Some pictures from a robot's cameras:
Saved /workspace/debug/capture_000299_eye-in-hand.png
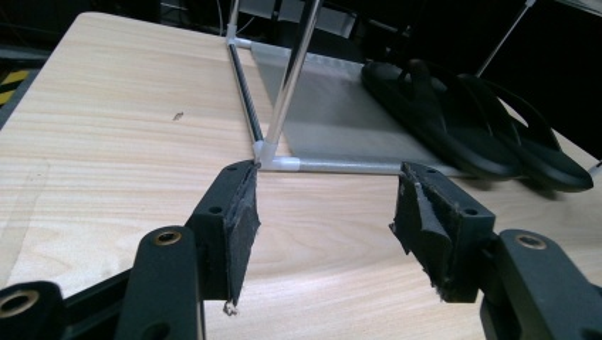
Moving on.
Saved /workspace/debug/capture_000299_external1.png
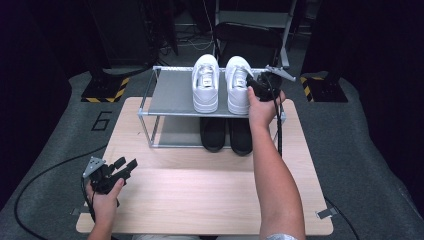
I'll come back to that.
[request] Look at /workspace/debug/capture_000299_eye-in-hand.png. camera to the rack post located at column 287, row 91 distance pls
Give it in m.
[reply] Roughly 0.208 m from the viewpoint.
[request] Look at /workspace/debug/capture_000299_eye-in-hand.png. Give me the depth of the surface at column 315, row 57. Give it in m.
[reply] About 0.464 m.
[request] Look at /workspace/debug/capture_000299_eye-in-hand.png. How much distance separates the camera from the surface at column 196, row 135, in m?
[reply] 0.261 m, roughly.
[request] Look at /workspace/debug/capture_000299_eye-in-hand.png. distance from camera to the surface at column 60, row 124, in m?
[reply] Depth: 0.225 m.
